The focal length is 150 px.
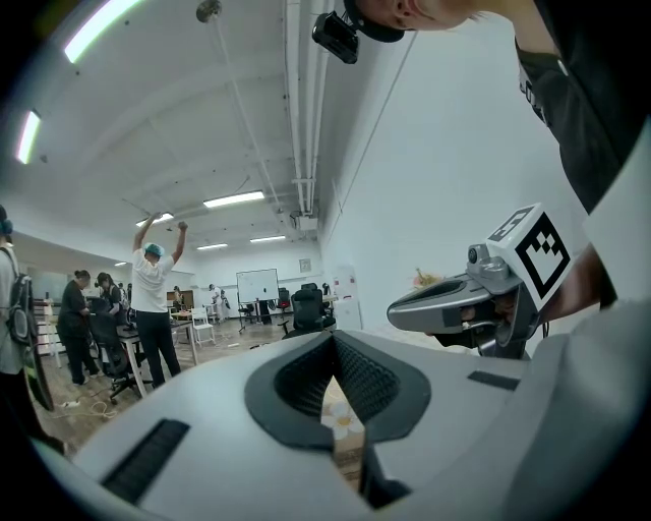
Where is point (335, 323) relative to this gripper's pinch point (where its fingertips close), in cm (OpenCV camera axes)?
(13.3, 108.8, 244.9)

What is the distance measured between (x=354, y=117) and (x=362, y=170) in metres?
0.600

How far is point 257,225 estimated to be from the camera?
16.141 feet

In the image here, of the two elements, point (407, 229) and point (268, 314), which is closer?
point (407, 229)

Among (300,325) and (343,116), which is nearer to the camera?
(343,116)

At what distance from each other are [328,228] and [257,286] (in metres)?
2.675

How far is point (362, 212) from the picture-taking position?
152.4cm

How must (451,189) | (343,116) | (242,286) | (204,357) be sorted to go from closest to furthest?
1. (451,189)
2. (343,116)
3. (204,357)
4. (242,286)

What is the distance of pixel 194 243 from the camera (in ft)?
14.882

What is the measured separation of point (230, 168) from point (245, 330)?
14.083ft

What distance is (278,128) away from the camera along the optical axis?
2009mm

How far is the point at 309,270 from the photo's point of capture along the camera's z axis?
512.8 centimetres

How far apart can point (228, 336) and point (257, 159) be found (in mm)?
4325

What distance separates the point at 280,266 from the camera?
16.681 ft

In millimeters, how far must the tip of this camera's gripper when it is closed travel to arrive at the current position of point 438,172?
835

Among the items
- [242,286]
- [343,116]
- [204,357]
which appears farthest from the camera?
[242,286]

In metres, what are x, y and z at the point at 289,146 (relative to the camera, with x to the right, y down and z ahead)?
(-0.686, -2.042, 2.382)

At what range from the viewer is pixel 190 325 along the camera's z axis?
6.100 feet

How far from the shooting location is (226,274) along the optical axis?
4860 mm

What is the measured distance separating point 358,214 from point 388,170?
0.697 meters

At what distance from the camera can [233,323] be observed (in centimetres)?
492.5

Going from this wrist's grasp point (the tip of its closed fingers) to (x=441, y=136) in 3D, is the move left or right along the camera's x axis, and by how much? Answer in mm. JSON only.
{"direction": "right", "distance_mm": 514}

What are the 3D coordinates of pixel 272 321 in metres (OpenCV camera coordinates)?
(-1.938, 2.225, 5.004)

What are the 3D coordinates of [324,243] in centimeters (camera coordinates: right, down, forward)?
(-5.9, -40.2, 425.3)

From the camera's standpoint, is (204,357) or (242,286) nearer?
(204,357)

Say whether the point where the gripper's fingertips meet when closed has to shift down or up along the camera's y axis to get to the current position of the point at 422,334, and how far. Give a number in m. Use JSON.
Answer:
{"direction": "down", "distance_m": 0.351}

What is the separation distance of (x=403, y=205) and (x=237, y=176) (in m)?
3.380
